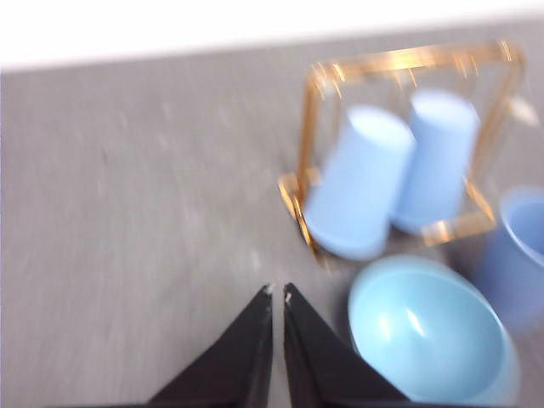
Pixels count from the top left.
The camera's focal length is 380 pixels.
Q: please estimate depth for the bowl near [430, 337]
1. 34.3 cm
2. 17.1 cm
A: 1.
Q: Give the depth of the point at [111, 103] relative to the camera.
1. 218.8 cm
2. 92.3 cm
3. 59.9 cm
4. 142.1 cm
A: 3.
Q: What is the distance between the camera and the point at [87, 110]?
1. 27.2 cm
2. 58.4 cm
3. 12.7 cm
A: 2.
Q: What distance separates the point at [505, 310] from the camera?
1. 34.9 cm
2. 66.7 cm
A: 1.
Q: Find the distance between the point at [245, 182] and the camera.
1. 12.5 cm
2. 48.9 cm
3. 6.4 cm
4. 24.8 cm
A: 2.
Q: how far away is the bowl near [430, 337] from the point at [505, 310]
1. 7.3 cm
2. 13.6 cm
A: 1.
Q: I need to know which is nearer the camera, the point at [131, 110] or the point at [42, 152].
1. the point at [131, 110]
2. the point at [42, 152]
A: 2.
